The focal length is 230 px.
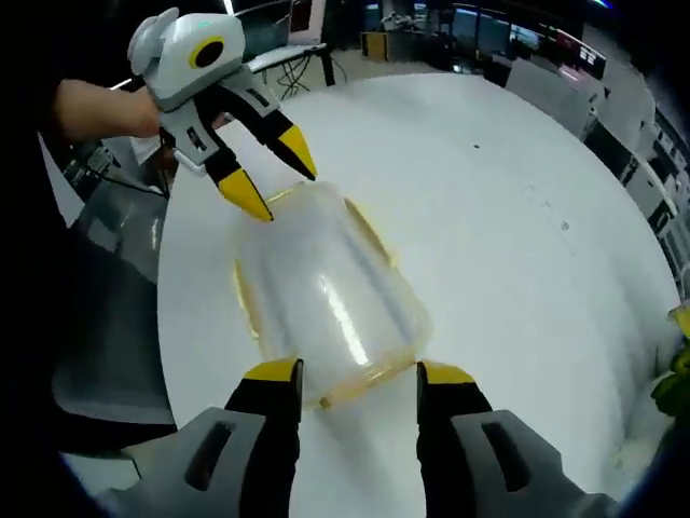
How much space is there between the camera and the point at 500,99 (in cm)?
50.0

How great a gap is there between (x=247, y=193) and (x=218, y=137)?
0.184ft

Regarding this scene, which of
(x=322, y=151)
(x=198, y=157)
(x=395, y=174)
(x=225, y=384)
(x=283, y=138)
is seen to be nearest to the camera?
(x=198, y=157)

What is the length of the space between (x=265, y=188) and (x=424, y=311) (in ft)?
0.92

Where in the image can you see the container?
(323, 297)

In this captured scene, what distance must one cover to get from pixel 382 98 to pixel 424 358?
1.884 feet

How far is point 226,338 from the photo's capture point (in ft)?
0.69

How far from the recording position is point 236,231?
28.4 centimetres

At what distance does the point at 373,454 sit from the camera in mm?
148

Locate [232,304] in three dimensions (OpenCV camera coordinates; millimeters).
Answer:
(-137, 47, 231)

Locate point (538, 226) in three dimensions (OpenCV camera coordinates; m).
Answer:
(0.265, -0.053, 0.246)

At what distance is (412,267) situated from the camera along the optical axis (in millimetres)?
234

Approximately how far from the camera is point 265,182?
1.069ft

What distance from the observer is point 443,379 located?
8.6cm

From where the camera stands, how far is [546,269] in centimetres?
21.4

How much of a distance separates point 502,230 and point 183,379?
435 millimetres

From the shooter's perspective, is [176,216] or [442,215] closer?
[442,215]

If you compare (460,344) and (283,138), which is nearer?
(283,138)
